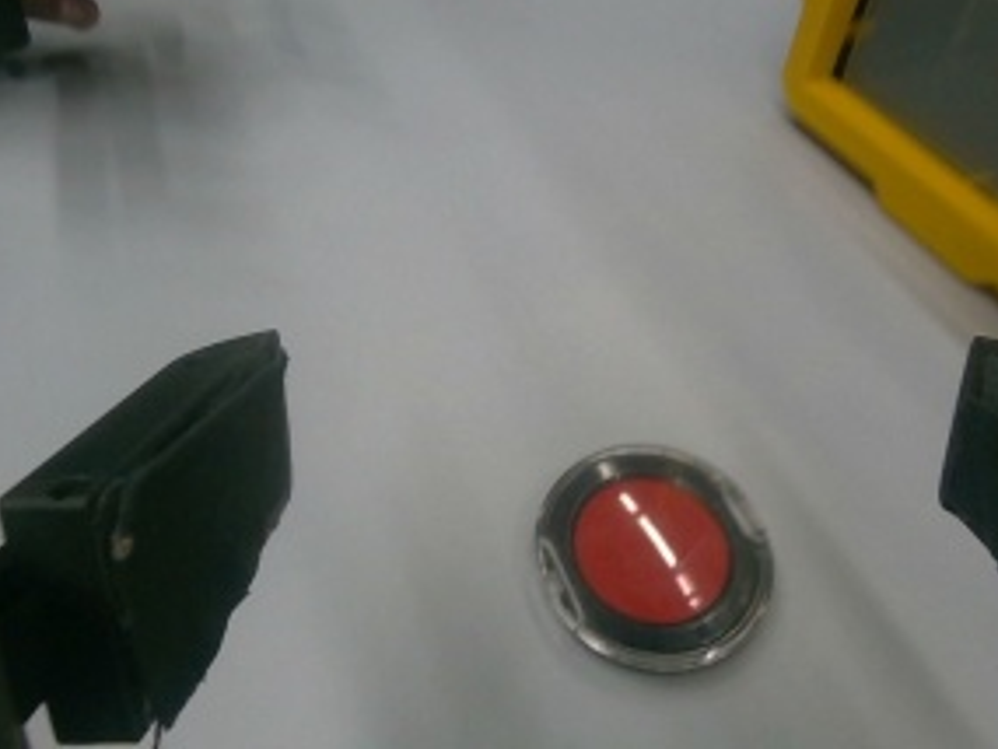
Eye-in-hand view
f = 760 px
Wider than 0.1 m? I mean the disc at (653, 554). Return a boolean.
False
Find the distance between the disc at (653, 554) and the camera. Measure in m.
About 0.196 m
